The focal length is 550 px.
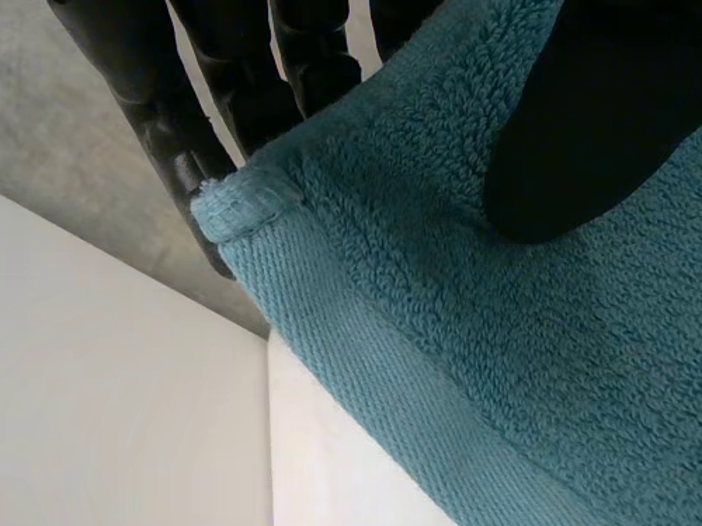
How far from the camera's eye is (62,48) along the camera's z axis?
50.7cm

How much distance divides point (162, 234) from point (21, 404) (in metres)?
0.27

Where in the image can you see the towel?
[570, 379]

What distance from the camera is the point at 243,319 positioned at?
24.35 inches

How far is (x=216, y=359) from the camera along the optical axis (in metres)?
0.52

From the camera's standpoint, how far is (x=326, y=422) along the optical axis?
0.39 m

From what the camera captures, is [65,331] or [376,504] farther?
[65,331]

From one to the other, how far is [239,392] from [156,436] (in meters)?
0.12

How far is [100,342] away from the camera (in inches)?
16.91

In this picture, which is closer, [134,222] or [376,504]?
[376,504]

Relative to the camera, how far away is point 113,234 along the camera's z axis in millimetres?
572

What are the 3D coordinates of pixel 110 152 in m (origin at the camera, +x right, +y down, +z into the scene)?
(-0.230, -0.106, 0.544)

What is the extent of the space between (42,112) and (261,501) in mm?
399

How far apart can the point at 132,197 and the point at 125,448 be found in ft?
0.94

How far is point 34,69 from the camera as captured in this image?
0.51 meters

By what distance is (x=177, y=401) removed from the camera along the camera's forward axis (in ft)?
1.40

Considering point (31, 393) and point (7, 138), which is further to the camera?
point (7, 138)

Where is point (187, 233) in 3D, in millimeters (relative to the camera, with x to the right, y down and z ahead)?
(-168, -30, 582)
